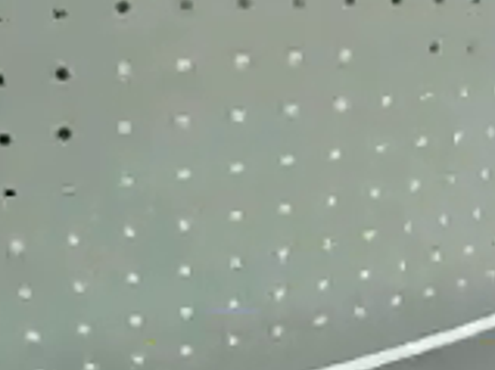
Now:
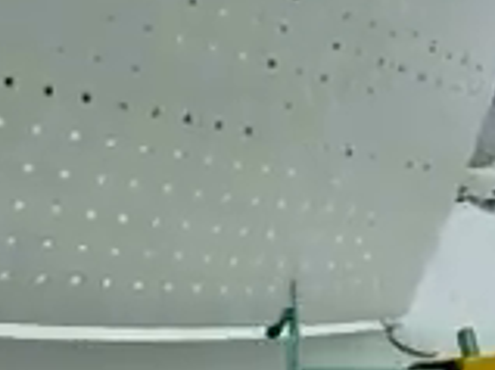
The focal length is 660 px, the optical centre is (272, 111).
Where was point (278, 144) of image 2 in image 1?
out of view
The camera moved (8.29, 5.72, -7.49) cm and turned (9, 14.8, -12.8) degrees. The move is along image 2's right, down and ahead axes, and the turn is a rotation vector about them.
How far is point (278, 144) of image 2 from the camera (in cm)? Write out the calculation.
In image 1: out of view, so can't triangulate
Depth ≈ 49.6 cm
